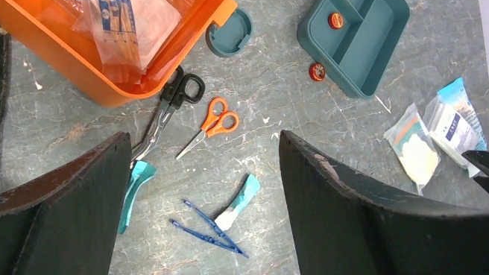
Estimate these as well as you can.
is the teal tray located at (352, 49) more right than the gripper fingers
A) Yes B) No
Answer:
A)
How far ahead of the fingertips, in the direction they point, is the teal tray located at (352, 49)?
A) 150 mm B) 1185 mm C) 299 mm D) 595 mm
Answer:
C)
